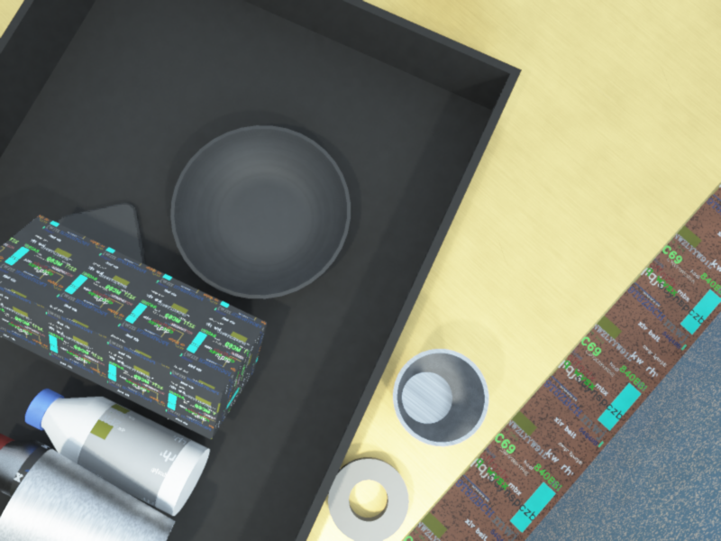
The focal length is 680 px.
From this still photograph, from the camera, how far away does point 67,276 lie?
513 mm

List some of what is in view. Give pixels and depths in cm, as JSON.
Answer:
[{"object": "box", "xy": [125, 325], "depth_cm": 49.8}, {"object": "bottle", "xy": [122, 447], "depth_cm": 50.9}, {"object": "bowl", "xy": [260, 212], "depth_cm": 60.3}, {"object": "cup", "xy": [441, 398], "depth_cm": 57.8}]

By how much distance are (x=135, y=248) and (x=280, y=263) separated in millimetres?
127

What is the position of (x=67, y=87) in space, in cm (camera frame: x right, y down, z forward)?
(-27.2, -16.9, 62.7)

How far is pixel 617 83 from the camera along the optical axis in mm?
641

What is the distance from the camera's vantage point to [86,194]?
608 millimetres

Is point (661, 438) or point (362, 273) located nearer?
point (362, 273)

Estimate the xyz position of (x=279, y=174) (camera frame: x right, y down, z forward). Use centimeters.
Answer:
(-7.3, -8.6, 60.9)

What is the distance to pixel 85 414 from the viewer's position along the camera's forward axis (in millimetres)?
517

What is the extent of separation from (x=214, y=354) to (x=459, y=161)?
0.928 feet

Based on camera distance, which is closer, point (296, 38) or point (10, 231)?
point (10, 231)

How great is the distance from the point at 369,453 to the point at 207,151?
0.293m

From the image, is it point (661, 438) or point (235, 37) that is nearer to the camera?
point (235, 37)

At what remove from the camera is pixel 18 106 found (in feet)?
1.986

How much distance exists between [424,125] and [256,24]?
0.613 feet

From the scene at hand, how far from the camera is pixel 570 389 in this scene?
1199mm

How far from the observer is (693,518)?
0.778 m

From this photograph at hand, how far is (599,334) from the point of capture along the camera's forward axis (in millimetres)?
1219
